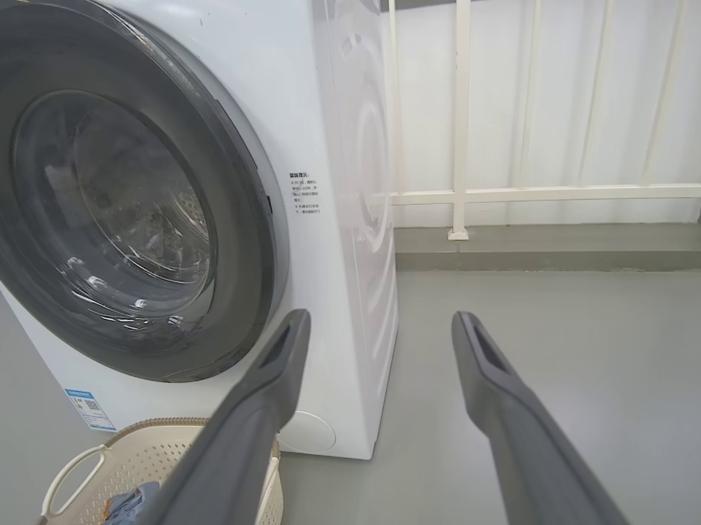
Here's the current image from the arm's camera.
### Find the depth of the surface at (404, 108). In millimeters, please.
Around 1082 mm

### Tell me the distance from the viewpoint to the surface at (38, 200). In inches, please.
Around 19.4 in

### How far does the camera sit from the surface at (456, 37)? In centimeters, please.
Around 95.5 cm

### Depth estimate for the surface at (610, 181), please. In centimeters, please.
Around 101.3 cm

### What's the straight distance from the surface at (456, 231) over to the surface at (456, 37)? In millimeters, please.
Around 560 mm

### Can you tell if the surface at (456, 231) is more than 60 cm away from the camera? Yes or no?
Yes

